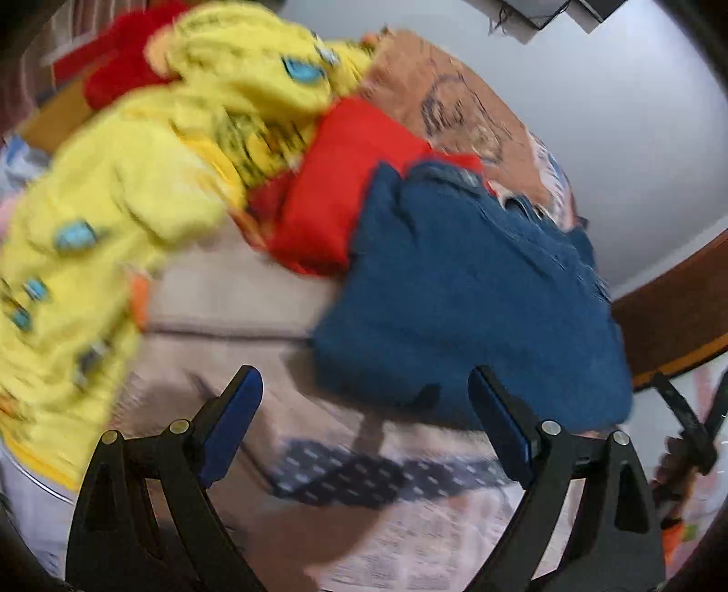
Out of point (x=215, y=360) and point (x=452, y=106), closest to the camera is point (x=215, y=360).
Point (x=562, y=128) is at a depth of 941 millimeters.
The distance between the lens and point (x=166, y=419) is 123 millimeters.
